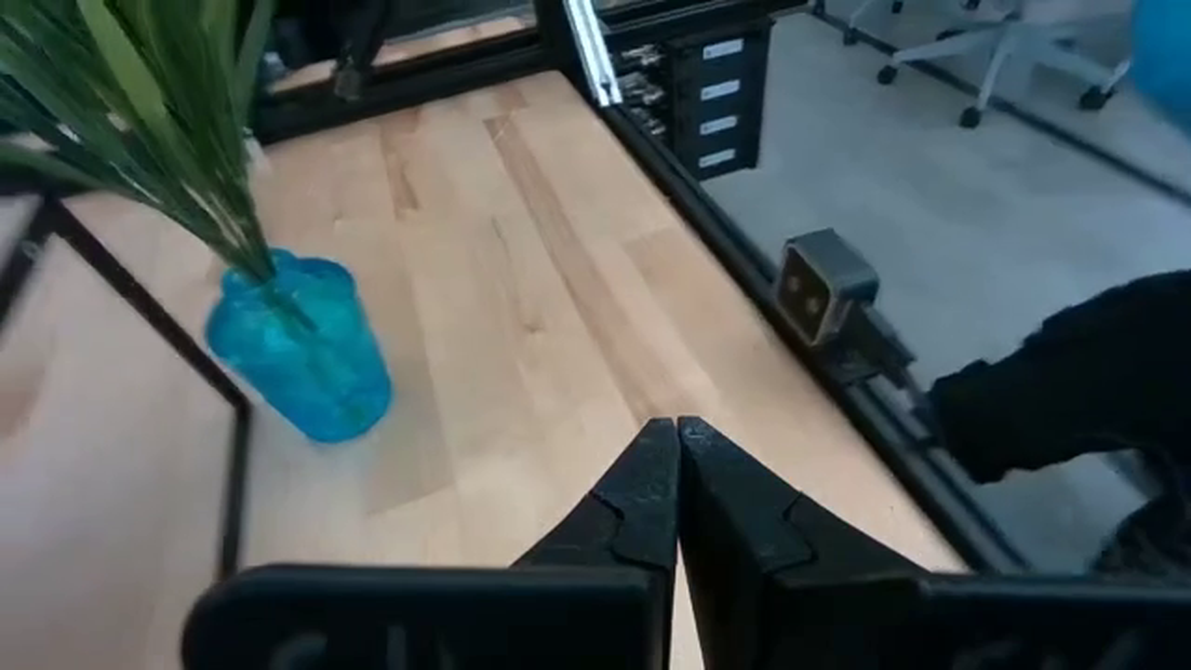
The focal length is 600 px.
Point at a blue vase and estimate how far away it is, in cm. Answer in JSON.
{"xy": [291, 335], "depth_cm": 27.0}
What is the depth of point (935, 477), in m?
0.27
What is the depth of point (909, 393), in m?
0.28
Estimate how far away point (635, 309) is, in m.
0.37
